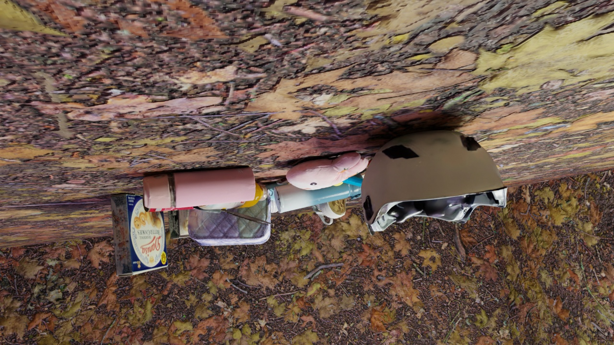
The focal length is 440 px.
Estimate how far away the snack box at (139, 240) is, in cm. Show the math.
Edge pixels: (133, 194), (140, 273)
Actual size across the view ≈ 19.0 cm
Size in pixels = √((140 - 133)² + (273 - 194)²) = 79 px
Depth = focal length · actual size / size in pixels = 440 · 19.0 / 79 = 105.8 cm
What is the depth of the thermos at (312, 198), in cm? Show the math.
Edge pixels: (273, 199), (360, 188)
Actual size across the view ≈ 21.1 cm
Size in pixels = √((360 - 273)² + (199 - 188)²) = 88 px
Depth = focal length · actual size / size in pixels = 440 · 21.1 / 88 = 105.5 cm
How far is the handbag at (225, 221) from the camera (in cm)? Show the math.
Edge pixels: (188, 233), (270, 219)
Actual size across the view ≈ 20.1 cm
Size in pixels = √((270 - 188)² + (233 - 219)²) = 83 px
Depth = focal length · actual size / size in pixels = 440 · 20.1 / 83 = 106.6 cm
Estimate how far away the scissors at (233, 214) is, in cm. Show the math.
Edge pixels: (195, 207), (271, 223)
Actual size across the view ≈ 16.6 cm
Size in pixels = √((271 - 195)² + (223 - 207)²) = 78 px
Depth = focal length · actual size / size in pixels = 440 · 16.6 / 78 = 93.6 cm
